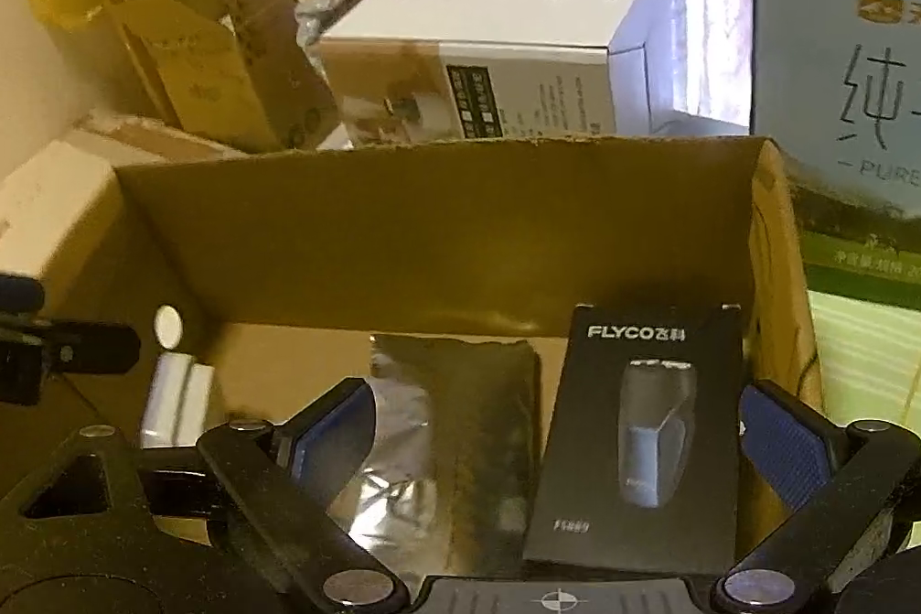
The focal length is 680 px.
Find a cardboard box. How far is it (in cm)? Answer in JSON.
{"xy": [476, 40], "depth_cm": 34.3}
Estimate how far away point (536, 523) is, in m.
0.239
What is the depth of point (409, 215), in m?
0.306
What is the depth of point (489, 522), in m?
0.258
